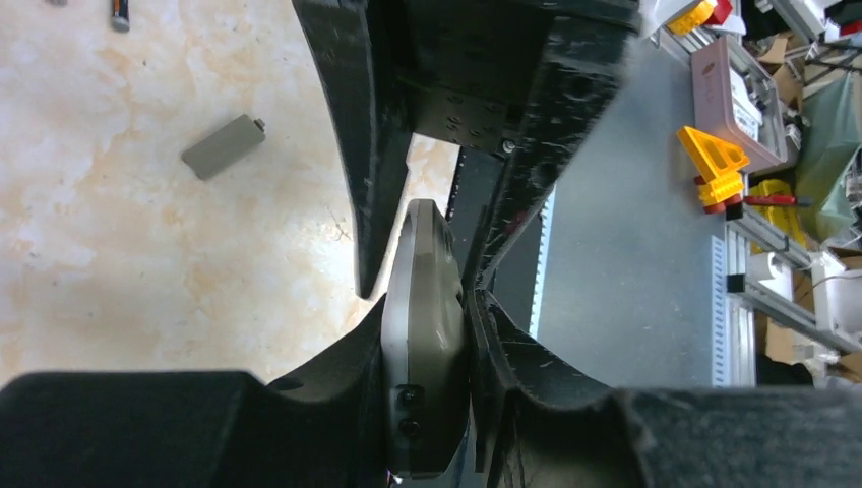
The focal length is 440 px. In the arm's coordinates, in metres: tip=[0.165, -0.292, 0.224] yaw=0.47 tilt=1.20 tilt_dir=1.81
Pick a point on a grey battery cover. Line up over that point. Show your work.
Grey battery cover: pixel (224, 145)
Spot straight below the gripper: (296, 335)
Error right in the picture ~ -0.066 m
Error up in the picture ~ 0.133 m
Picture right, in the arm's axes = (cos(yaw), sin(yaw)) = (cos(0.47), sin(0.47)) = (0.892, 0.453)
Picture up, in the arm's axes = (-sin(yaw), cos(yaw)) = (-0.453, 0.892)
Move = error right * picture right + error up * picture up = -0.066 * (0.892, 0.453) + 0.133 * (-0.453, 0.892) = (-0.119, 0.089) m
Goal = tip + move = (0.165, -0.292) + (-0.119, 0.089) = (0.046, -0.203) m
Distance to move = sqrt((-0.119)**2 + 0.089**2) = 0.149 m
Lined up to begin with (within 0.02 m)? 0.149 >= 0.02, so no
